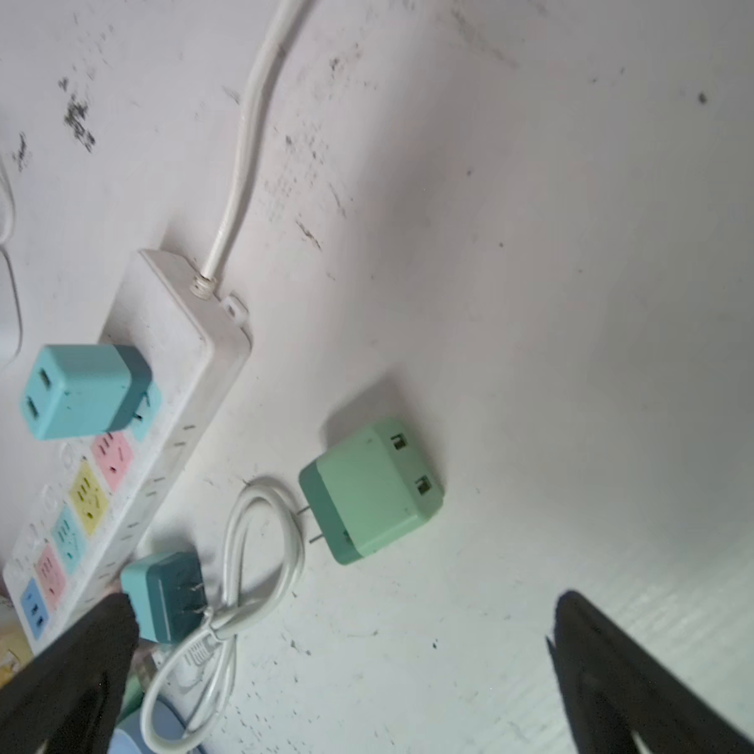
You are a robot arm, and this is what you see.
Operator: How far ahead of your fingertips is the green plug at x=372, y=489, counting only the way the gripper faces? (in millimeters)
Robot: It's 63 millimeters.
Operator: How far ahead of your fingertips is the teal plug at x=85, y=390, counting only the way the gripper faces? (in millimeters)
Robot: It's 110 millimeters.
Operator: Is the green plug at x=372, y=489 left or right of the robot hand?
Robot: Right for the green plug at x=372, y=489.
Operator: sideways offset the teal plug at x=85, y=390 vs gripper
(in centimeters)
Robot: 11.7 centimeters to the left, roughly.
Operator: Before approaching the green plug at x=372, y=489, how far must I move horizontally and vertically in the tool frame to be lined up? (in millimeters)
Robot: Move 13 millimeters to the right and 22 millimeters down.
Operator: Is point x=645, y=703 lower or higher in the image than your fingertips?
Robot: Point x=645, y=703 is lower in the image.
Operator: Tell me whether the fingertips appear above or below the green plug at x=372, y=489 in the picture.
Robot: In the picture, the fingertips are below the green plug at x=372, y=489.
